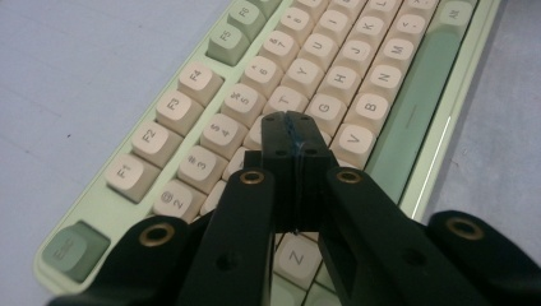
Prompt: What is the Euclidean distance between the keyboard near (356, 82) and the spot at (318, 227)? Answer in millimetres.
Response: 82 mm.

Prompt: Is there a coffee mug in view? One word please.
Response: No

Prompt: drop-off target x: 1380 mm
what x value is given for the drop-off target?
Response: The drop-off target x is 1380 mm.

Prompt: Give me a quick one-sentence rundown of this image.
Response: A black two-fingered gripper is held over a pale green keyboard with cream and green keycaps on a light surface.

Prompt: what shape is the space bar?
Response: It's a long, narrow rectangle with rounded corners.

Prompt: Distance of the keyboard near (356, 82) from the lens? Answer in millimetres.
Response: 137 mm.

